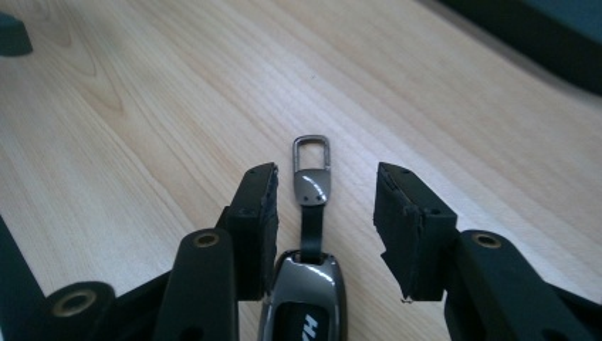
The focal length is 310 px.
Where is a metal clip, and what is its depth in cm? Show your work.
Pixel: (313, 178)
Opposite edges: (295, 171), (330, 169)
Size in the image = √((330 - 295)² + (171 - 169)²) = 35 px
Actual size ≈ 2.0 cm
Distance from the camera = focal length · actual size / size in the image = 310 · 2.0 / 35 = 17.7 cm
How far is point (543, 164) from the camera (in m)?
0.165
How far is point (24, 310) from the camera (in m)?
0.172
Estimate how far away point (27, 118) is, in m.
0.215
